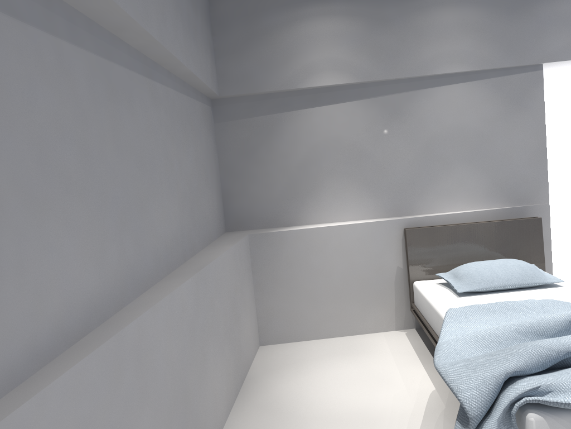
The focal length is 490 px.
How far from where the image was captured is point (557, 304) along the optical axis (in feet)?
9.12

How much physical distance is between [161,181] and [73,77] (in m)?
0.91

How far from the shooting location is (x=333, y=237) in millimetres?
3898

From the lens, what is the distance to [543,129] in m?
3.93

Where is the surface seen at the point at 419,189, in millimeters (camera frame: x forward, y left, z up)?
(4025, -1092, 207)

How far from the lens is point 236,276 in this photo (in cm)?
333

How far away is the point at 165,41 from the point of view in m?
2.37

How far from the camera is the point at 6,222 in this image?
1.25m

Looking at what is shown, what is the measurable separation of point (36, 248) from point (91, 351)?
0.34 metres

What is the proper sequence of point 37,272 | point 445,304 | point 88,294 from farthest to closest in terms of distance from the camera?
point 445,304 → point 88,294 → point 37,272

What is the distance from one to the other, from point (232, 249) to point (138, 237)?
118 cm

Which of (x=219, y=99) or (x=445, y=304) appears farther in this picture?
(x=219, y=99)

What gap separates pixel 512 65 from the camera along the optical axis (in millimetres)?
3855

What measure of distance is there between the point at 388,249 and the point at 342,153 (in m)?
0.86

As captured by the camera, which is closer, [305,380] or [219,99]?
[305,380]

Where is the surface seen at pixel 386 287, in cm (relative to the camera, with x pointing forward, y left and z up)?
(395, -80, -59)

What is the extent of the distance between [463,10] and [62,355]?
371 centimetres

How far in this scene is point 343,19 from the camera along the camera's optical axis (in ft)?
12.6

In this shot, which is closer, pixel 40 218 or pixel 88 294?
pixel 40 218

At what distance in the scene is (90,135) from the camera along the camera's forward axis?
176 cm

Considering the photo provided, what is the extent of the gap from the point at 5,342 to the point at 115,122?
1.05 metres

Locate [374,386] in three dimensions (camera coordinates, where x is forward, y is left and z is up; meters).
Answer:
(3.03, -0.55, -1.06)

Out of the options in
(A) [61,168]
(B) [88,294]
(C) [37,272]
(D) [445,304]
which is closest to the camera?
(C) [37,272]
